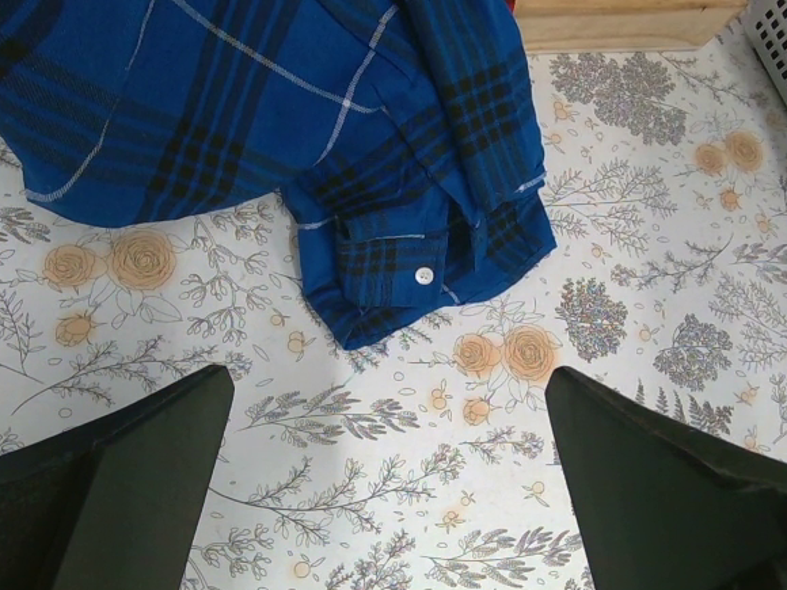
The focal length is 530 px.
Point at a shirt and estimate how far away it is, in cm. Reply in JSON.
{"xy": [160, 99], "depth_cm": 21.8}
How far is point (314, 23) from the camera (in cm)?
25.3
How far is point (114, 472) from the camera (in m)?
0.089
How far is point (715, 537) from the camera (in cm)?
7.3
